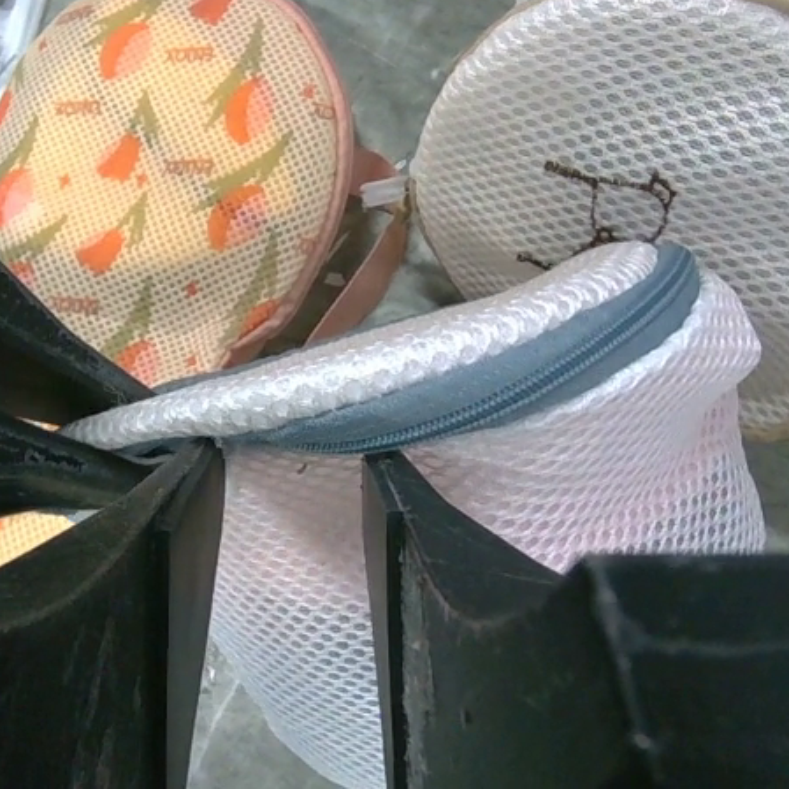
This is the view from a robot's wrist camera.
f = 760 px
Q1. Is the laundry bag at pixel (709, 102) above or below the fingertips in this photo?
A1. The laundry bag at pixel (709, 102) appears above the fingertips in the photo.

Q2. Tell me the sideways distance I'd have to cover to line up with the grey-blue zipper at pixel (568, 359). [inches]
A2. For the grey-blue zipper at pixel (568, 359): 2 inches right.

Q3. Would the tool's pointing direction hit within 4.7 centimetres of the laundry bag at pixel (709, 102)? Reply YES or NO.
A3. NO

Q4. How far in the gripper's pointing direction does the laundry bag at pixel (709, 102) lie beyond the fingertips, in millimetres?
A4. 95 millimetres.

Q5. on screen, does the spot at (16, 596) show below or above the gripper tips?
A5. The spot at (16, 596) appears below the gripper tips in the photo.

